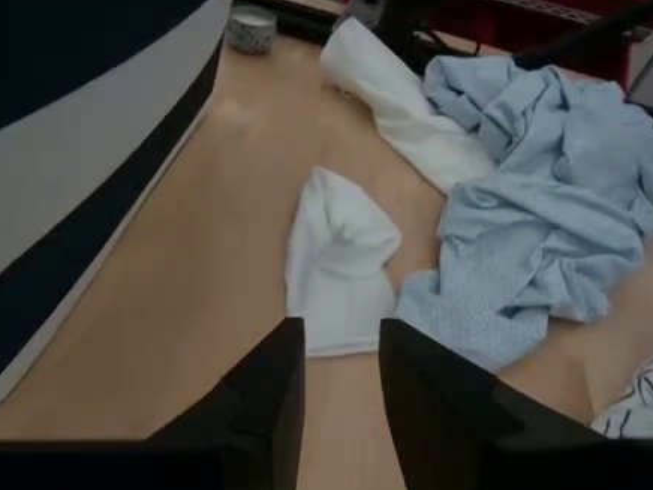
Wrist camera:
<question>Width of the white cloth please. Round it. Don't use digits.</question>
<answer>seven centimetres</answer>
